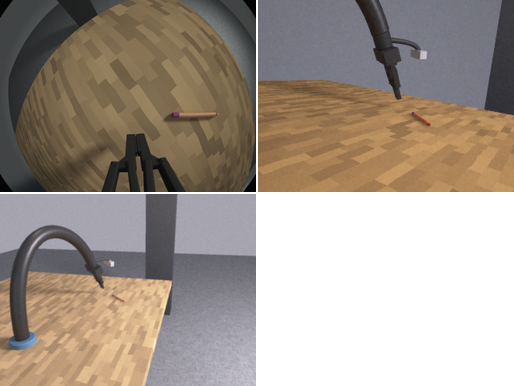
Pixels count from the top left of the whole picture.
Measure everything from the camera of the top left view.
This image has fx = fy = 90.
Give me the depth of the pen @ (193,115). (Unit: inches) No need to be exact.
That's 5 inches.
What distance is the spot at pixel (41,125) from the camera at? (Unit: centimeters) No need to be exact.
Approximately 18 centimeters.
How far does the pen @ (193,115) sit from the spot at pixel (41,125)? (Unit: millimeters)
Close to 373 millimeters.
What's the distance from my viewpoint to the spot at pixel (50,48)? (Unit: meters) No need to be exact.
Somewhere near 1.13 meters.
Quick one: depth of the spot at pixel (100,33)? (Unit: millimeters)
Roughly 172 millimeters from the viewpoint.
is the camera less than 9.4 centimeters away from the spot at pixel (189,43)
No
